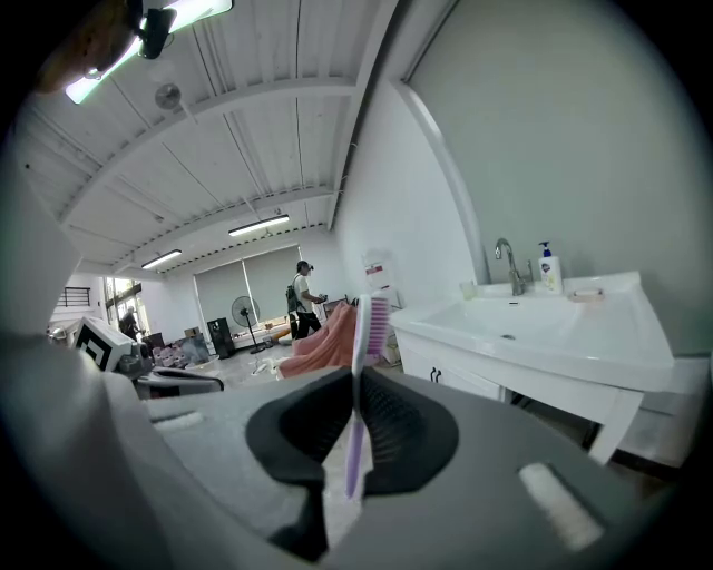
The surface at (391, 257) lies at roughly 1.83 meters from the camera.
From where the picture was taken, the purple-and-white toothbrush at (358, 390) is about 0.10 meters away.
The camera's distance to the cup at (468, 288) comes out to 0.83 meters.
